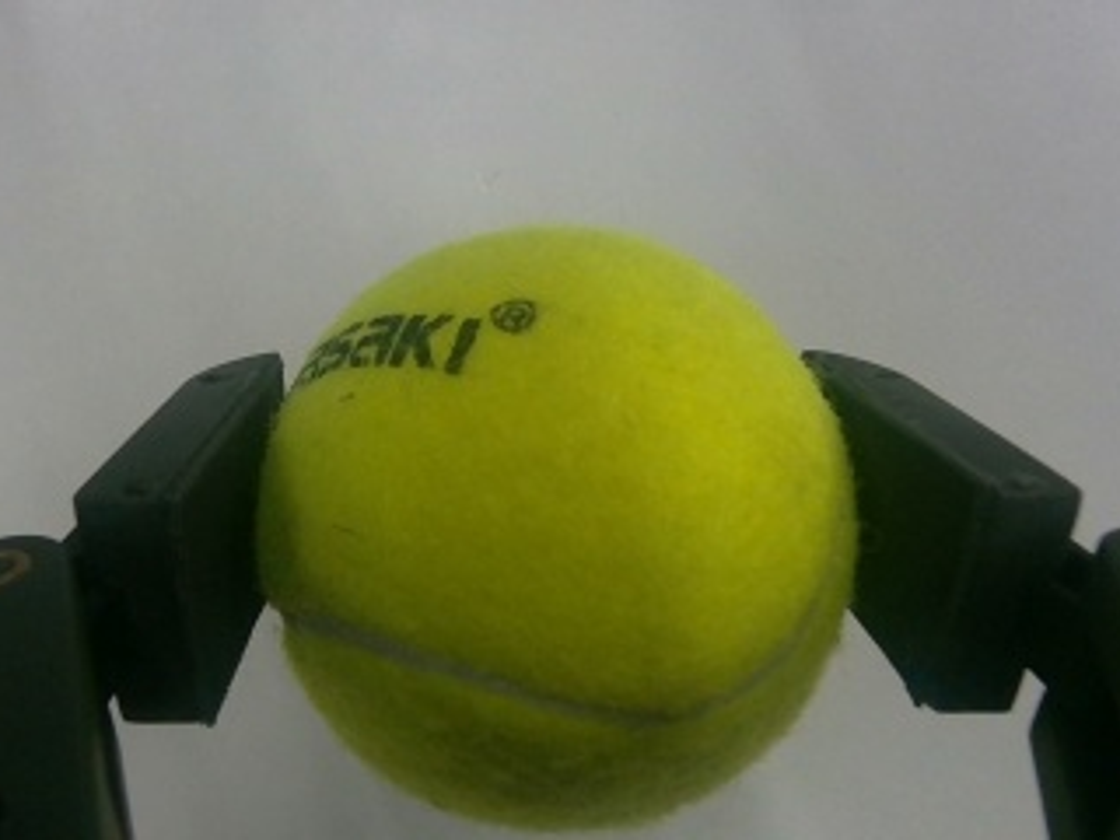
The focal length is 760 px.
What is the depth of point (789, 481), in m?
0.07
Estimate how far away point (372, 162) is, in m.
0.19
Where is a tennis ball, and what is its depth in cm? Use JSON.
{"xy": [554, 537], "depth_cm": 6.6}
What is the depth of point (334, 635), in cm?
7.4
